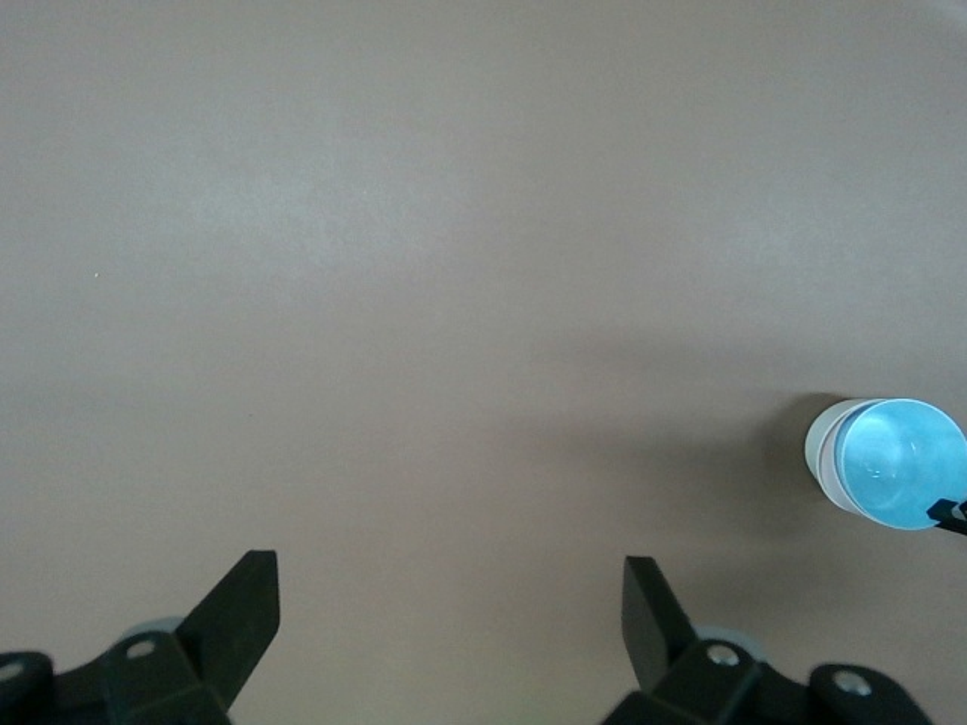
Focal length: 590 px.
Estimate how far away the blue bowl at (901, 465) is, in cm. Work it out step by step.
Actual size ≈ 11.9 cm
Opposite edges: (900, 399), (900, 527)
Size in the image = 527 − 399 = 128 px
Depth = focal length × actual size ÷ size in the image = 590 × 11.9 ÷ 128 = 54.9 cm
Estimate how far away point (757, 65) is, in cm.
55.3
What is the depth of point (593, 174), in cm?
57.0
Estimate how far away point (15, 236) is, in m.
0.579
